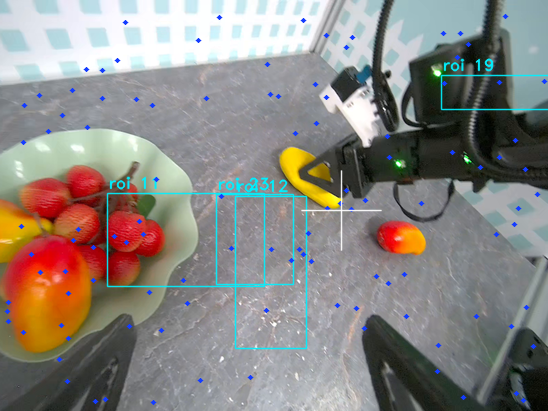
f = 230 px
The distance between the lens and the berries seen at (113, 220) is 22.9 centimetres.
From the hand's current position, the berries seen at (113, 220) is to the left.
